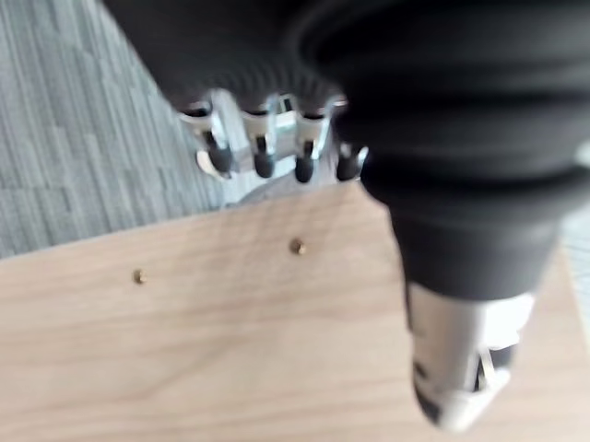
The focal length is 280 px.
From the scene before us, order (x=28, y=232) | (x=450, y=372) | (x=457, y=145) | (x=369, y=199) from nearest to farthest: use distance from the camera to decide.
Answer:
(x=457, y=145) < (x=450, y=372) < (x=369, y=199) < (x=28, y=232)

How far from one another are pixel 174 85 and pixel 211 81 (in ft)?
0.035

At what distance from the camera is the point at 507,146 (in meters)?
0.041

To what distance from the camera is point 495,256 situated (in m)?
0.048

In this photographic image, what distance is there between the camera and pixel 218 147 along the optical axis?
0.144 metres

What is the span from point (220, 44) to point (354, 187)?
7.0 centimetres

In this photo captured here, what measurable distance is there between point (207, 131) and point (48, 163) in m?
0.922

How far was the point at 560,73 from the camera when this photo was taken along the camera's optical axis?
1.40 inches

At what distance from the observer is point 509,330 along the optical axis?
0.055m

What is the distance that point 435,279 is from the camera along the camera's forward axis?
0.179 feet

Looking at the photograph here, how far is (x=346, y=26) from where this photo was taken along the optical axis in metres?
0.044

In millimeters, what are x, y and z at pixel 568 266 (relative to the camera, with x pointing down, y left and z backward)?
(13, -88, -91)

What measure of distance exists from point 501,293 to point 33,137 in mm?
1045

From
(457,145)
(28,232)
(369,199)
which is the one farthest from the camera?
(28,232)

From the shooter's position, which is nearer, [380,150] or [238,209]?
[380,150]

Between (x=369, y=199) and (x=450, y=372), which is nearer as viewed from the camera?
(x=450, y=372)

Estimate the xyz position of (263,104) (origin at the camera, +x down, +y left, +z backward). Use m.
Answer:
(-0.039, 0.012, -0.089)

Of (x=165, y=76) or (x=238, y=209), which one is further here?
(x=238, y=209)

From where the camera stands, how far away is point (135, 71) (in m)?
1.224

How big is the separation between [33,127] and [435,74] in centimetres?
104.6

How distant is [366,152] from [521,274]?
36mm

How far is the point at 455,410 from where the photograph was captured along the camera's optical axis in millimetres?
69

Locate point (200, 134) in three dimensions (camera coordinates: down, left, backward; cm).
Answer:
(-4.3, 4.7, -13.0)
